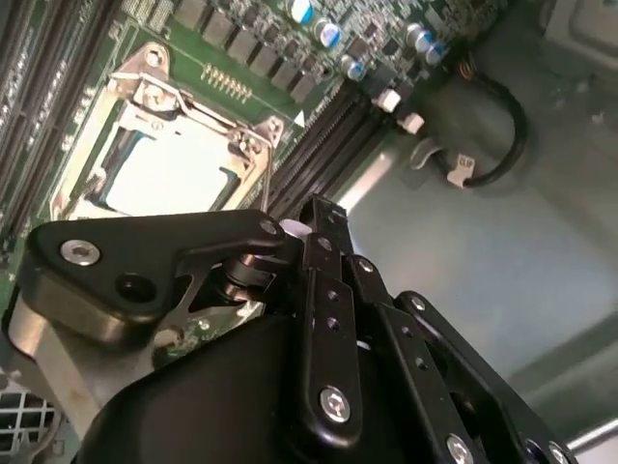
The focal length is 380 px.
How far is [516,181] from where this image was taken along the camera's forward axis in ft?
0.506

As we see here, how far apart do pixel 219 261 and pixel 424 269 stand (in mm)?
112

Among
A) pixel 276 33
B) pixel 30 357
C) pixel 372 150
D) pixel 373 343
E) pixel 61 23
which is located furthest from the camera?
pixel 372 150

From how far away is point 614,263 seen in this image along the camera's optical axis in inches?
4.88

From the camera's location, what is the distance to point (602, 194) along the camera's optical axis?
130 mm

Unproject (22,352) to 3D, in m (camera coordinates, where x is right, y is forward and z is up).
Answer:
(-0.052, 0.069, -0.022)

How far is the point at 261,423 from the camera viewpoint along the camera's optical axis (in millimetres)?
61

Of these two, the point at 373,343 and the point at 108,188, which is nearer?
the point at 373,343

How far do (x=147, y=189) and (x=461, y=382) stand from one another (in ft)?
0.468

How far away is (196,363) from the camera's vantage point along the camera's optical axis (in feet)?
0.215

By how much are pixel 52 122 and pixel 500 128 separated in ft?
0.585

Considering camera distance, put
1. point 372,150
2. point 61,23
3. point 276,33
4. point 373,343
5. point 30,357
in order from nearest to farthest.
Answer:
1. point 30,357
2. point 373,343
3. point 61,23
4. point 276,33
5. point 372,150

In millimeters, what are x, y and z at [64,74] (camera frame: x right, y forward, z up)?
(-86, 132, 55)

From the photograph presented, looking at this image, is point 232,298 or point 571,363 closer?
point 232,298

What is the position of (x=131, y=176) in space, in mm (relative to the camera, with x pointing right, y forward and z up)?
(-75, 161, 23)

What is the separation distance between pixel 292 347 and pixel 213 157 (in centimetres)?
11.4

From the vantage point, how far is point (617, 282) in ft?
0.401

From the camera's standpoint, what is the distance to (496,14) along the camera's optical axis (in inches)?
6.79

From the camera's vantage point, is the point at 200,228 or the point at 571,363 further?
the point at 571,363

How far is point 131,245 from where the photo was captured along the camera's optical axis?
0.076 m

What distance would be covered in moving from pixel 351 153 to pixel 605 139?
0.346ft

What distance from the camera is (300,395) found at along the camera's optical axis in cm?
6.2

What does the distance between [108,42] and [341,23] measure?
87 millimetres
